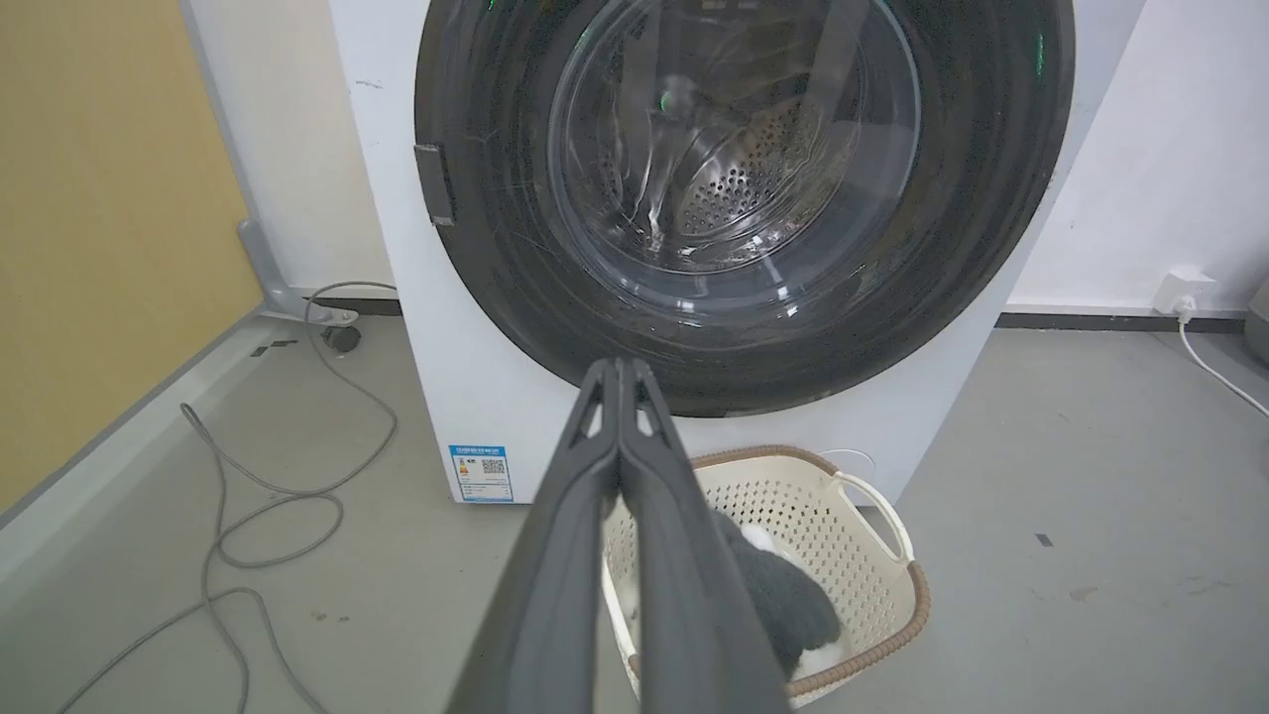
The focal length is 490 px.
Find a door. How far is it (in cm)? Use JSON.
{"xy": [495, 297], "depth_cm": 44.4}
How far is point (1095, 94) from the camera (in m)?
0.37
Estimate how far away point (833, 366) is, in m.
0.48
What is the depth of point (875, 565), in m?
0.51
